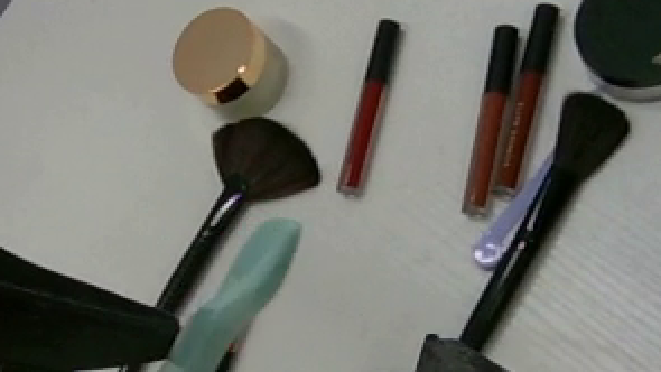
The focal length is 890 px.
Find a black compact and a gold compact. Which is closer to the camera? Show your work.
Black compact: pixel (646, 28), depth ≈ 41.1 cm
Gold compact: pixel (227, 59), depth ≈ 50.9 cm
Compare the depths: 41.1 < 50.9
Answer: black compact
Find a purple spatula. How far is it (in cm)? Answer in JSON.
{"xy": [503, 218], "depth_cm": 44.4}
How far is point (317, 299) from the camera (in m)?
0.489
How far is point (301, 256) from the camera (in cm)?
50.1
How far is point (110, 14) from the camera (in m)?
0.631
